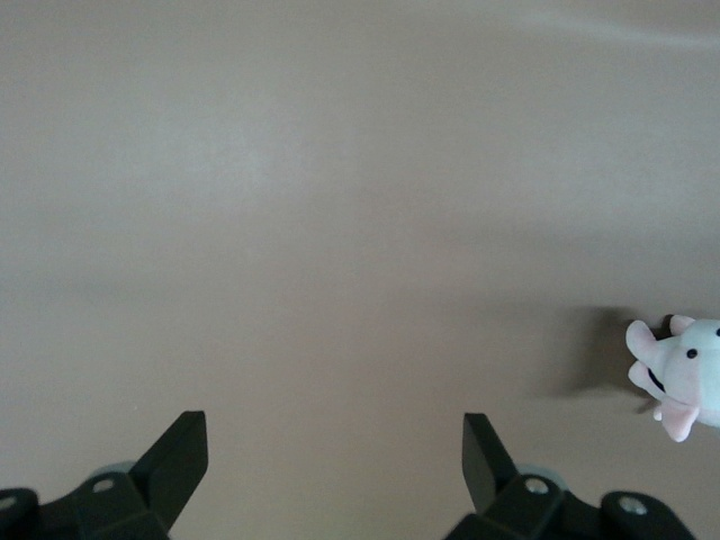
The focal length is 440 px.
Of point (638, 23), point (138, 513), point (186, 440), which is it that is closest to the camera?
point (138, 513)

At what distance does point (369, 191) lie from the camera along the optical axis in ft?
1.882

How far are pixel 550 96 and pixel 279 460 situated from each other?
631mm

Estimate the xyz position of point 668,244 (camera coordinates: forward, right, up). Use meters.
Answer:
(0.570, 0.404, 0.040)

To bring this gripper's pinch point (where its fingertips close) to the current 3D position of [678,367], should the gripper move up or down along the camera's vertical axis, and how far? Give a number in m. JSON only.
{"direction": "down", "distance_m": 0.041}

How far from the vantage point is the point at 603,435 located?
62.6 cm

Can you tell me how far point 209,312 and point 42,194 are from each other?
0.279 meters

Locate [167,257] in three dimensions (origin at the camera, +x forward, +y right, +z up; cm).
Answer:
(60.3, -27.2, 2.5)

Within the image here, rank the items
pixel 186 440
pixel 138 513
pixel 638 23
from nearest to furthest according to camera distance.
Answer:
1. pixel 138 513
2. pixel 186 440
3. pixel 638 23

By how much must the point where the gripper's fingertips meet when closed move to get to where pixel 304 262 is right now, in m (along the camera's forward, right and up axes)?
(0.431, -0.069, 0.079)

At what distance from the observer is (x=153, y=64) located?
1.816 ft

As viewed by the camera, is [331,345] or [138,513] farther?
[331,345]

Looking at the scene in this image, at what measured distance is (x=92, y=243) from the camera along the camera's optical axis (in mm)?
604

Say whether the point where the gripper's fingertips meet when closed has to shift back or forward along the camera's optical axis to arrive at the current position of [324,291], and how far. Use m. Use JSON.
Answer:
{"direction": "forward", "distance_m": 0.438}

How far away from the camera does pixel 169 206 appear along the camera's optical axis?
1.933 ft

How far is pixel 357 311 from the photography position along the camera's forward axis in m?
0.606

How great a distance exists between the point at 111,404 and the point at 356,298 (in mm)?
406

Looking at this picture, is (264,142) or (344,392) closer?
(264,142)

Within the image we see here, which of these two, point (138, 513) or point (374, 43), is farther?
point (374, 43)

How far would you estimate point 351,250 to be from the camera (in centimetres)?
59.0

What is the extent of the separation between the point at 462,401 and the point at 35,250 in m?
0.644

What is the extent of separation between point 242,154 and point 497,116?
0.332m

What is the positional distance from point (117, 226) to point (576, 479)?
75.5 cm

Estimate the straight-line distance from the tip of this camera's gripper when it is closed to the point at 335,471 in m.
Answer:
0.547

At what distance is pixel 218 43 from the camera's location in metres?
0.546

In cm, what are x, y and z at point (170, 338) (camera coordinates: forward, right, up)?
(62.6, -27.8, -9.1)

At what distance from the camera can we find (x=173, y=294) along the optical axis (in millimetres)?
613
